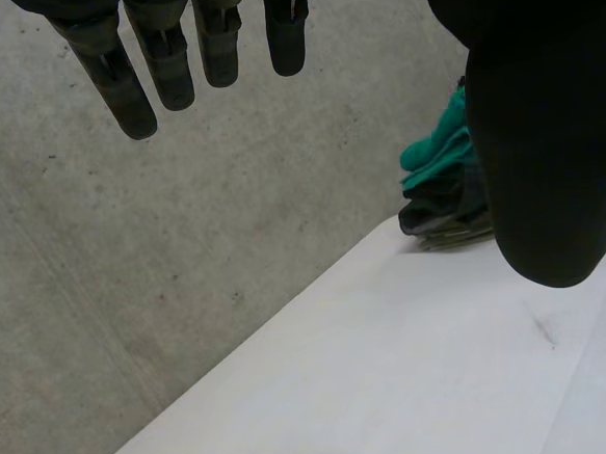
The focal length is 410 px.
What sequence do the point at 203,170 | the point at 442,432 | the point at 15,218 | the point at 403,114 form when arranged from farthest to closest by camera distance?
the point at 403,114, the point at 203,170, the point at 15,218, the point at 442,432

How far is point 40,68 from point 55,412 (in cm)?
51.4

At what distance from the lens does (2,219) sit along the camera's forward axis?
1.849 ft

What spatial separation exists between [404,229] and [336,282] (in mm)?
175

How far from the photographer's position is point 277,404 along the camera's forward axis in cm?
47.6

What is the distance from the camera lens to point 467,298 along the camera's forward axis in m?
0.473

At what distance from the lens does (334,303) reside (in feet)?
2.203

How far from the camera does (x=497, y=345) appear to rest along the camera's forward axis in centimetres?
37.7

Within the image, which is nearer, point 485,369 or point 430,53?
point 485,369

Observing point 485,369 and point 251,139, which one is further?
point 251,139

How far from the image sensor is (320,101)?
3.087ft

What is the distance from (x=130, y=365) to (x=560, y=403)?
0.572 m

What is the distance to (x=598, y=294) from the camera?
0.370 metres

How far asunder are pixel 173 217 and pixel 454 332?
1.606 ft

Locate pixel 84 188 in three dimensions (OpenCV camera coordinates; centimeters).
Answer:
(-34.1, -6.0, 63.1)

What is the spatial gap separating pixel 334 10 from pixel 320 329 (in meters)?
0.806

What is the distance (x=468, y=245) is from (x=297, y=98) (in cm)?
50.6

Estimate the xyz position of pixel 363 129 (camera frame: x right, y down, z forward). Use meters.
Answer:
(0.148, -0.241, 1.008)

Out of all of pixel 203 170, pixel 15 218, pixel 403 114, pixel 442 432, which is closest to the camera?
pixel 442 432

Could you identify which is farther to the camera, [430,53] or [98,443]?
[430,53]

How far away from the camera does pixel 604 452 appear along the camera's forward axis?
247 mm

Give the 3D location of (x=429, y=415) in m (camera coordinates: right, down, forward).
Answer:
(0.106, 0.158, 0.341)

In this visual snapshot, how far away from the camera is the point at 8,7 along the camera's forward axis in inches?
24.03
